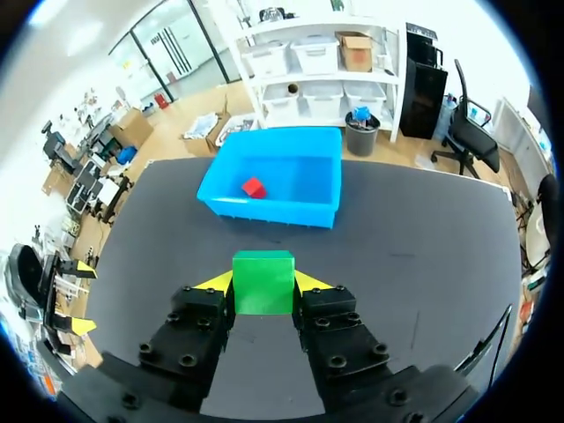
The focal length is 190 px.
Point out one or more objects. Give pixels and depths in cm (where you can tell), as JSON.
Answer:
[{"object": "green cube", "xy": [263, 281], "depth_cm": 9.4}, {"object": "box", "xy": [278, 197]}]

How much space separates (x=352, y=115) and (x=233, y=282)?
1.355 metres

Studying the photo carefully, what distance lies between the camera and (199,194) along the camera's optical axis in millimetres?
299

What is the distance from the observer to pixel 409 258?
0.215 metres

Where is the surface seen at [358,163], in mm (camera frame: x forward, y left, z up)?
(328, -167, 82)

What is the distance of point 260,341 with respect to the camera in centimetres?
21.4

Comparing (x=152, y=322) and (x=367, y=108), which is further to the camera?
(x=367, y=108)

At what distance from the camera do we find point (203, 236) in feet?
1.103

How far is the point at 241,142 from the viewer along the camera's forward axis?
1.236ft

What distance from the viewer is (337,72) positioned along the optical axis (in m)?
0.904

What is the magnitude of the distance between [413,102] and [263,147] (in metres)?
1.414

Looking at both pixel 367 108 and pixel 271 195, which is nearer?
pixel 271 195

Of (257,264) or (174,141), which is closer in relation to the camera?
(257,264)

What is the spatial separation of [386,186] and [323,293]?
0.930ft

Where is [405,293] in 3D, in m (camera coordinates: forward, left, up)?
(0.192, -0.190, -0.124)

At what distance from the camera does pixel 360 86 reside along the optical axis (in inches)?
44.11

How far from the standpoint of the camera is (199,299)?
7.4 centimetres

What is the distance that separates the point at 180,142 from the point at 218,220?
2122mm
